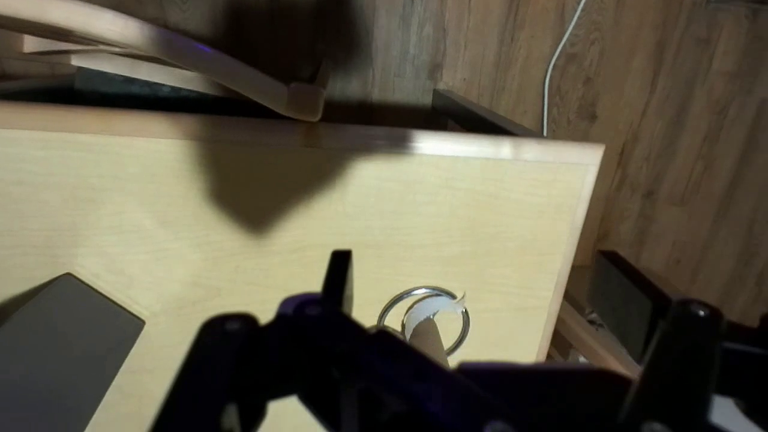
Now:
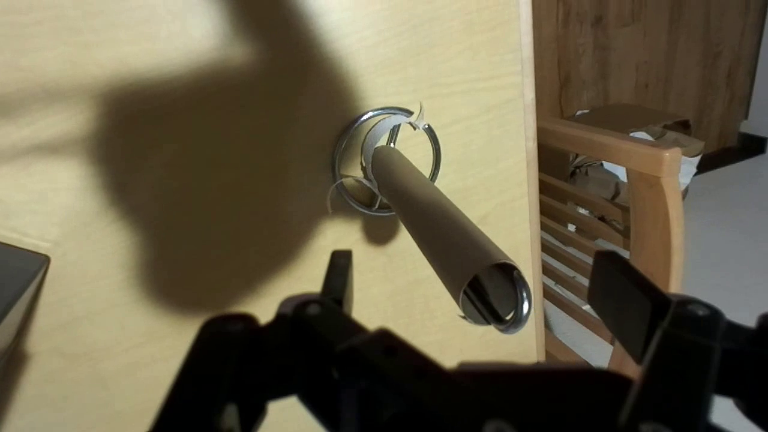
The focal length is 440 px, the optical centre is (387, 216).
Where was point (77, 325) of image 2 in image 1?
[142, 375]
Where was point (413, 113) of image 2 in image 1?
[456, 297]
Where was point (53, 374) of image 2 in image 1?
[107, 404]
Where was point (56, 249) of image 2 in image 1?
[152, 318]
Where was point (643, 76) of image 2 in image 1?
[678, 252]
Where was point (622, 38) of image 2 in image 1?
[667, 214]
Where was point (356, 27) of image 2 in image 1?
[434, 229]
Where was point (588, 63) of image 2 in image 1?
[630, 226]
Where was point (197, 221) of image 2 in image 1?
hidden
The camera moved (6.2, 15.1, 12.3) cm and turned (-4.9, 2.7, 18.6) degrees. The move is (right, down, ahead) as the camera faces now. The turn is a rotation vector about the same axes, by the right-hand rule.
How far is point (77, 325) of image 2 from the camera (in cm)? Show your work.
In image 1: (142, 375)
Lens distortion: small
Without the rotation = (142, 375) rotated by (4.9, -2.7, -18.6) degrees = (181, 409)
Disparity in x = 181 - 77 = 104 px
Pixels from centre = 181 - 387 = -206 px
Depth = (focal length * move right - pixels from centre * move ahead) / disparity = (440 * 6.2 - (-206) * 12.3) / 104 = (2728 - (-2533.8)) / 104 = 5261.8 / 104 = 50.6 cm
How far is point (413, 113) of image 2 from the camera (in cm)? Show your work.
In image 1: (456, 297)
Lens distortion: small
Without the rotation = (456, 297) rotated by (4.9, -2.7, -18.6) degrees = (450, 236)
Disparity in y = 236 - 113 = 123 px
Pixels from centre = 236 - 216 = 20 px
Depth = (focal length * move down - pixels from centre * move ahead) / disparity = (440 * 15.1 - 20 * 12.3) / 123 = (6644 - 246) / 123 = 6398 / 123 = 52.0 cm
